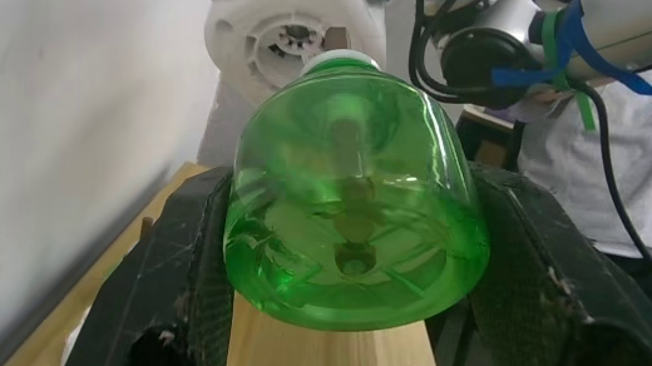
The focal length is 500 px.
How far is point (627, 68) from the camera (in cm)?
27.5
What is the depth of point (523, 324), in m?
0.066
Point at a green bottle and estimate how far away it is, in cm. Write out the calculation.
Position in the image: (354, 226)
Edges: (226, 229), (465, 159)
Apparent span = sqrt((465 - 226)**2 + (229 - 159)**2) = 249 px
Physical span ~ 4.0 cm
Distance = focal length * physical span / apparent span = 500 * 4.0 / 249 = 8.0 cm
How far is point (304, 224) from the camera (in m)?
0.074
